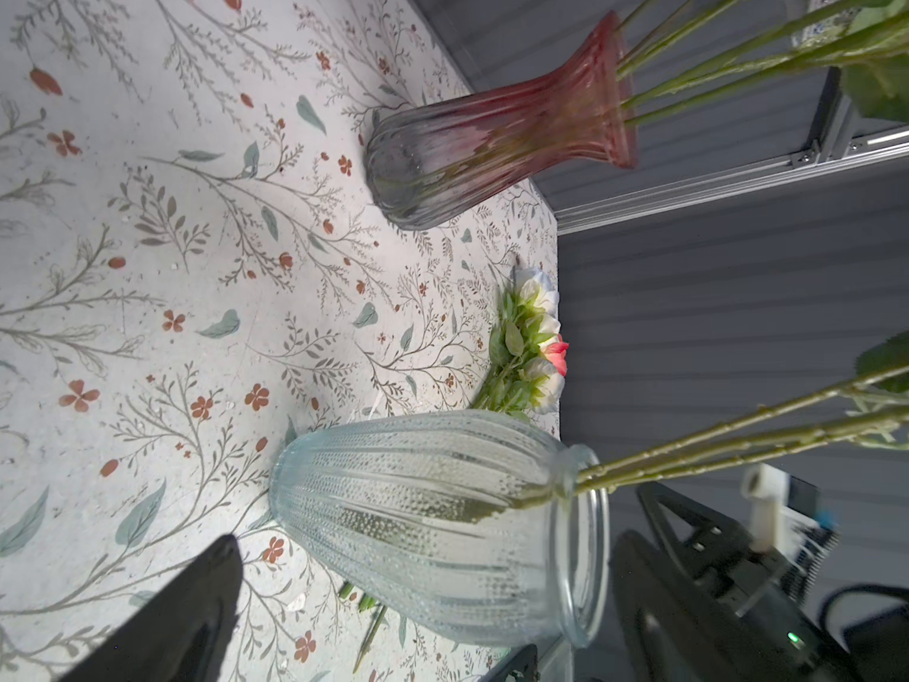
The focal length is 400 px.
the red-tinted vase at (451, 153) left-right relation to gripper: right
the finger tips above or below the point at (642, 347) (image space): below
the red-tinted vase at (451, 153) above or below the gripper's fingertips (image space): above
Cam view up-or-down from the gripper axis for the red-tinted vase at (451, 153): up
